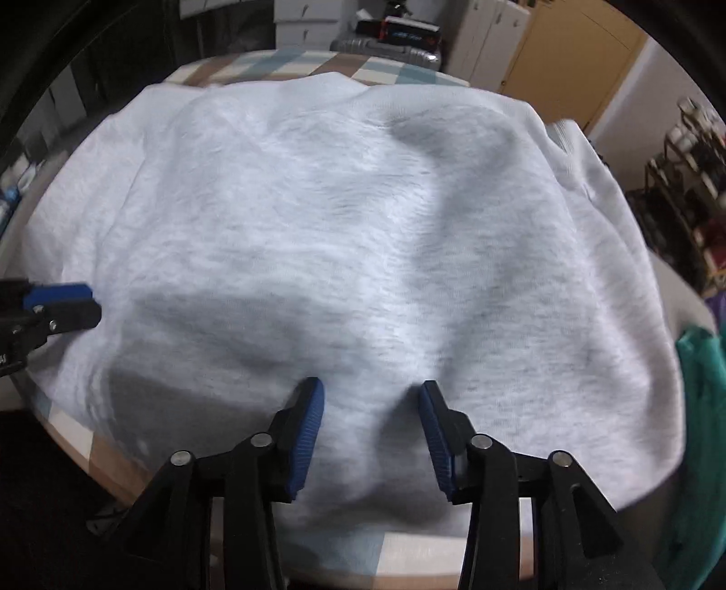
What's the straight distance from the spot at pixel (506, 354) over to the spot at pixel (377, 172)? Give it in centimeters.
~11.9 centimeters
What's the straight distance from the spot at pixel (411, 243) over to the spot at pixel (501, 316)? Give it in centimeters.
~5.7 centimeters
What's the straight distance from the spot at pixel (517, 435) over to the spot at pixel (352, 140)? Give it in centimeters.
~18.8 centimeters
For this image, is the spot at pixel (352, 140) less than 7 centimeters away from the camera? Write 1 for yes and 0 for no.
0
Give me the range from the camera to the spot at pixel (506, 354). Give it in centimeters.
The camera is 11.7 centimeters from the spot at pixel (506, 354).
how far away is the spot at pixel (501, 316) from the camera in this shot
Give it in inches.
Maybe 4.7 inches.
